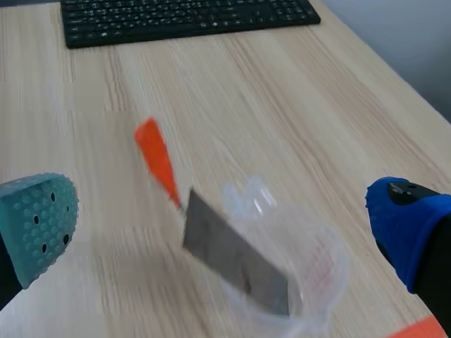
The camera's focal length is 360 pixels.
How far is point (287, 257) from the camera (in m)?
0.346
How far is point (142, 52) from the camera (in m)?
0.532
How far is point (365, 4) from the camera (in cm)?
72.2
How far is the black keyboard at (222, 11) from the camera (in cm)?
60.8
